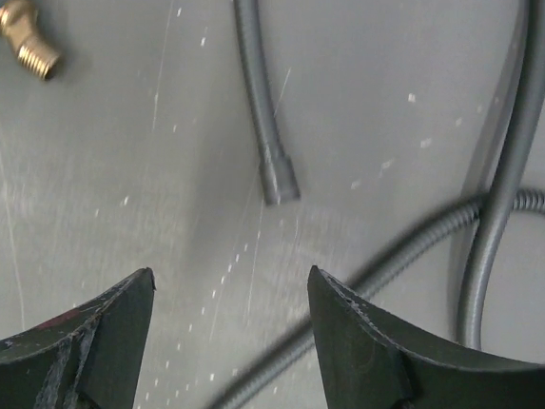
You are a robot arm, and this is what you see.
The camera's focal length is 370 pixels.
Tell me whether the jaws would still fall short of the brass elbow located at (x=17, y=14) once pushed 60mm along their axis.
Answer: Yep.
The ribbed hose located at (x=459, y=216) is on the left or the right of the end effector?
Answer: Right.
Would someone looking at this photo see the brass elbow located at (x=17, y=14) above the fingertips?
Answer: Yep.
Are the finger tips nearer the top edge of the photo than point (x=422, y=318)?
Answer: Yep.
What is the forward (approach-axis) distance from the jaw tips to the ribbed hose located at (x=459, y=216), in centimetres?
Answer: About 7.0cm.
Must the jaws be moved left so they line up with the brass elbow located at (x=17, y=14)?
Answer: Yep.
